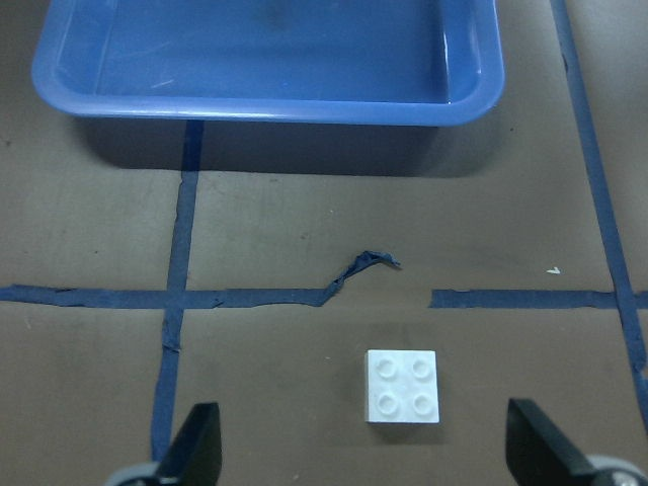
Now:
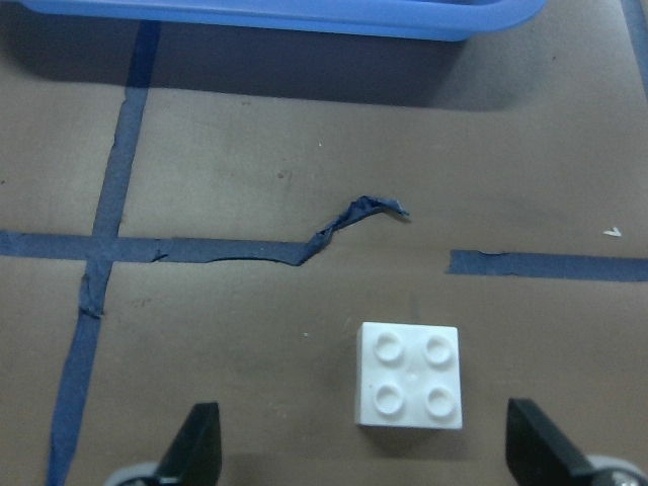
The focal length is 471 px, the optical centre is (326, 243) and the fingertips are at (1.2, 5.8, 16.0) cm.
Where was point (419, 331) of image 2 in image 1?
[408, 355]
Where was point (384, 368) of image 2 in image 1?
[384, 382]
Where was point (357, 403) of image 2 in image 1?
[366, 407]
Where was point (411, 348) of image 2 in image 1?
[402, 368]
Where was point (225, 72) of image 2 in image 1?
[256, 156]
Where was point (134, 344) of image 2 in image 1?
[204, 370]
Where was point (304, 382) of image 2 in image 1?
[327, 392]
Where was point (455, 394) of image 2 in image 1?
[433, 399]
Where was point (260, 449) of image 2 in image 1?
[298, 441]
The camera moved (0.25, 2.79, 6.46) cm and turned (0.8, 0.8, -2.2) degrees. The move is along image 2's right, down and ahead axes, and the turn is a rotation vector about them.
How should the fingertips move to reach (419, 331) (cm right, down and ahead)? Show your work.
Match in image 1: (408, 355)
Lens distortion: small
With the camera's turn undone = (408, 355) rotated by (-0.8, -0.8, 2.2) degrees = (397, 365)
Disparity in y = 365 - 331 = 34 px
Pixels from centre = 365 - 243 = 122 px
Depth = (focal length · move down - pixels from centre · move ahead) / disparity = (471 · 2.79 - 122 · 6.46) / 34 = (1314.09 - 788.12) / 34 = 525.97 / 34 = 15.5 cm
Right of the camera = (x - centre x) · depth / focal length = (419 - 326) · 15.5 / 471 = 3.1 cm
Down from the camera = (y - centre y) · depth / focal length = (331 - 243) · 15.5 / 471 = 2.9 cm
Offset = (right, down, depth) - fingertips = (3.1, 2.9, 15.5) - (1.2, 5.8, 16.0) = (1.9, -2.9, -0.5) cm
Between the fingers? no
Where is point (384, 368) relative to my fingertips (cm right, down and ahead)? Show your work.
Match in image 1: (384, 382)
Lens distortion: small
With the camera's turn undone = (384, 382) rotated by (-0.8, -0.8, 2.2) degrees = (372, 391)
Disparity in y = 391 - 368 = 23 px
Pixels from centre = 391 - 243 = 148 px
Depth = (focal length · move down - pixels from centre · move ahead) / disparity = (471 · 2.79 - 148 · 6.46) / 23 = (1314.09 - 956.08) / 23 = 358.01 / 23 = 15.6 cm
Right of the camera = (x - centre x) · depth / focal length = (384 - 326) · 15.6 / 471 = 1.9 cm
Down from the camera = (y - centre y) · depth / focal length = (368 - 243) · 15.6 / 471 = 4.1 cm
Offset = (right, down, depth) - fingertips = (1.9, 4.1, 15.6) - (1.2, 5.8, 16.0) = (0.7, -1.7, -0.4) cm
Between the fingers? maybe
